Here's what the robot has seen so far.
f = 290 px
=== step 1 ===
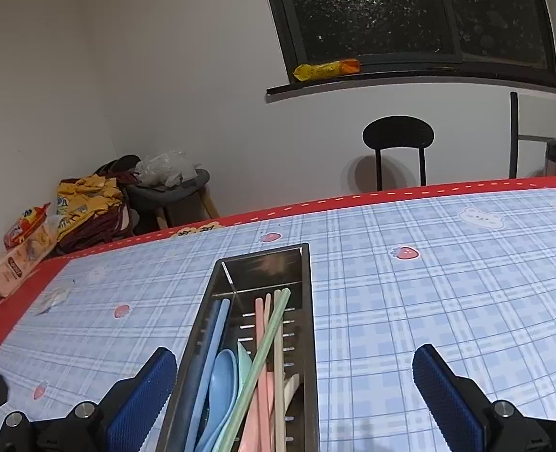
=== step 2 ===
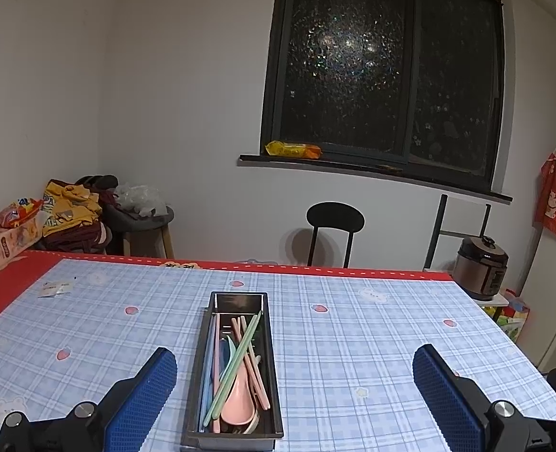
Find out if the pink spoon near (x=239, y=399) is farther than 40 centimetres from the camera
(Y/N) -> N
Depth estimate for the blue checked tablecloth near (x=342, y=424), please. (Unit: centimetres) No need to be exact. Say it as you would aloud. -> Twenty-nine centimetres
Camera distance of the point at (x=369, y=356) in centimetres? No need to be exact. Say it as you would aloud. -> Forty-one centimetres
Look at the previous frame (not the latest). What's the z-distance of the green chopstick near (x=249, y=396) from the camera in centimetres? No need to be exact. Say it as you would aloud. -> Sixteen centimetres
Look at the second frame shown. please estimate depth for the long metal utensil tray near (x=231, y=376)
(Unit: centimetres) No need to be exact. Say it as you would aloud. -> Thirty-two centimetres
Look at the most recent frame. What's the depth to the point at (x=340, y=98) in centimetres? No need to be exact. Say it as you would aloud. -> One hundred thirty-eight centimetres
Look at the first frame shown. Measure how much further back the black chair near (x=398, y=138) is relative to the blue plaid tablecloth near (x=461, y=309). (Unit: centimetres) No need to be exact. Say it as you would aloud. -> Seventy centimetres
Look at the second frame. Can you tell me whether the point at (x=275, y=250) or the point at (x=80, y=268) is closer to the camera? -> The point at (x=80, y=268)
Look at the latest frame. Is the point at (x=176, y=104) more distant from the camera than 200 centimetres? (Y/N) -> N
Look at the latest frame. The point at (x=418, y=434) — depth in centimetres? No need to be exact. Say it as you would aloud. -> Twenty-six centimetres
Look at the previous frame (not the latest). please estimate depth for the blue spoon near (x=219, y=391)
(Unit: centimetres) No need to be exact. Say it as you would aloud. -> Eighteen centimetres
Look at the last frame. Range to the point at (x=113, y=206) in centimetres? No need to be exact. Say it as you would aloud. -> One hundred six centimetres
